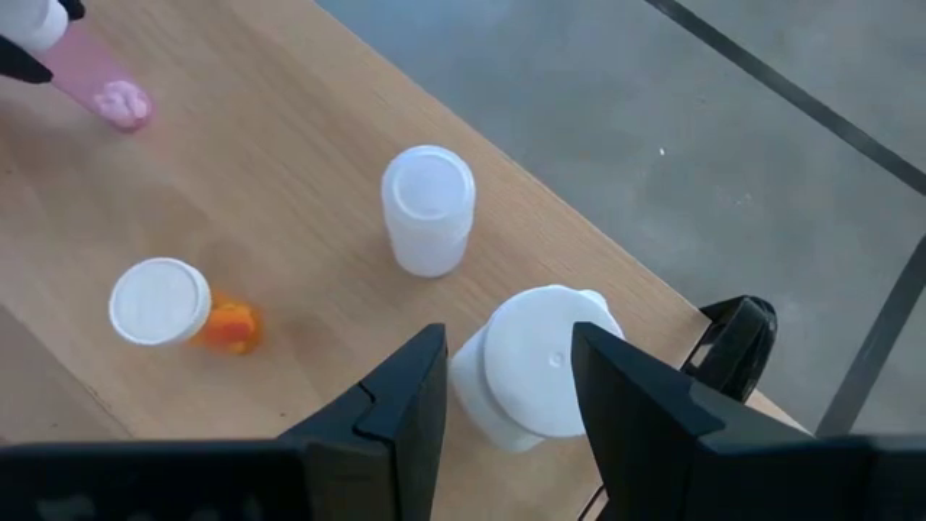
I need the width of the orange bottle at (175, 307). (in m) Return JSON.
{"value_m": 0.022}
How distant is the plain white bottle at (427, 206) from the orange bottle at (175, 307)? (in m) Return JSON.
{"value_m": 0.082}
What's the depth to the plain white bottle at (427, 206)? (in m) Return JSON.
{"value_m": 0.155}
